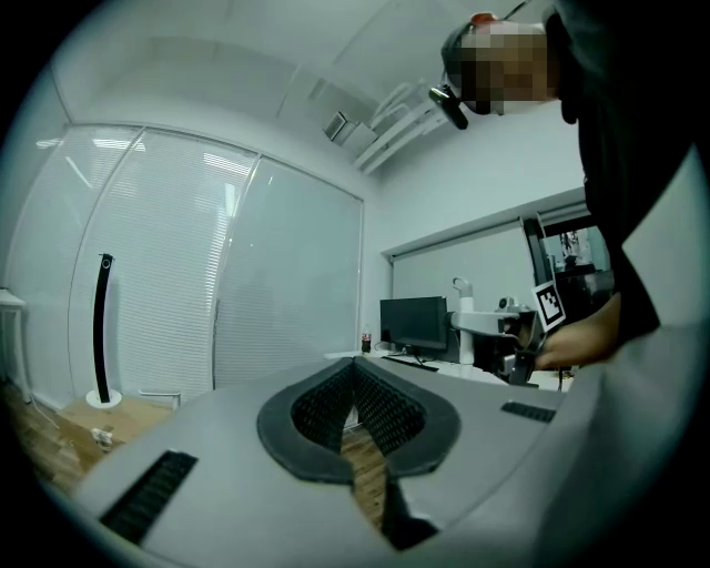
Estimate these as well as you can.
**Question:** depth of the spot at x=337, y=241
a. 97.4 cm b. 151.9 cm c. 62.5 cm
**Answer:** b

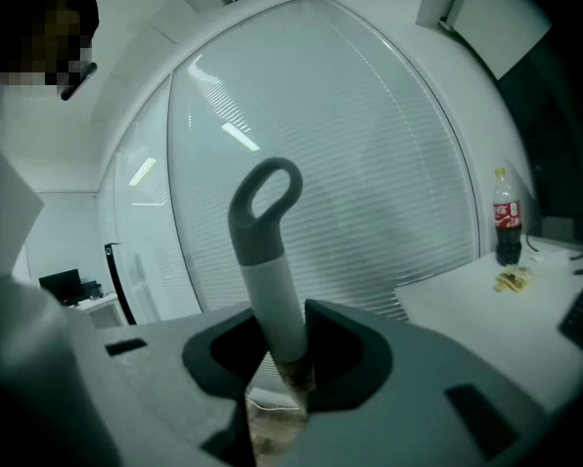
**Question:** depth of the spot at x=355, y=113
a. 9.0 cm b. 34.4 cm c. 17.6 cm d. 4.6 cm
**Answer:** b

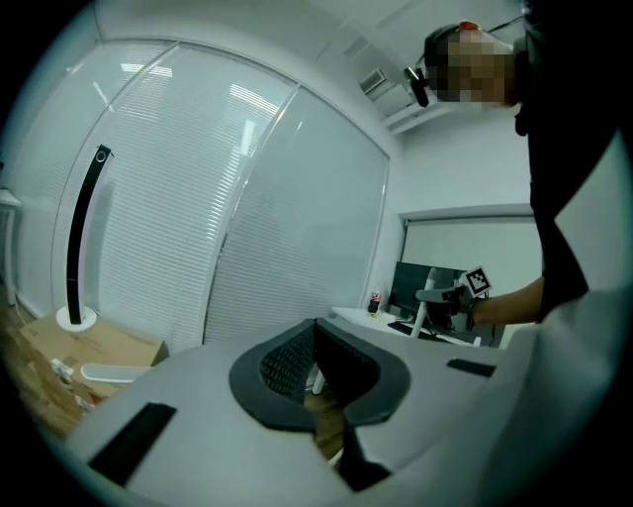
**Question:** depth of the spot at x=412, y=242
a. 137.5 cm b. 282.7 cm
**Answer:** a

